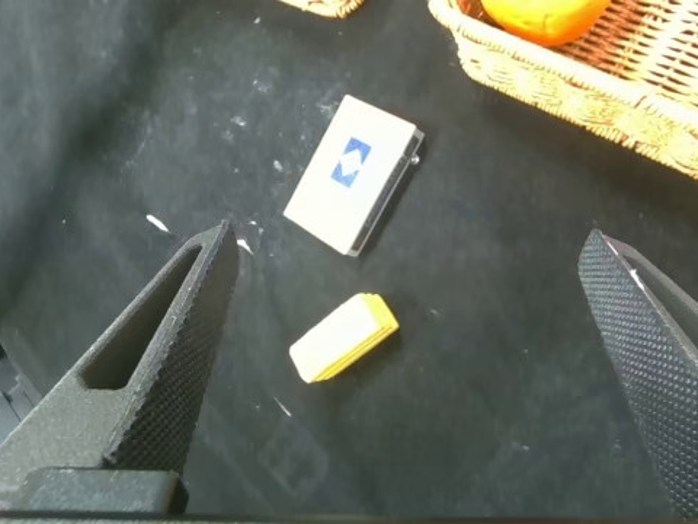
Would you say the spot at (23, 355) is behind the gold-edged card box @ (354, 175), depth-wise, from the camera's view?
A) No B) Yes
B) Yes
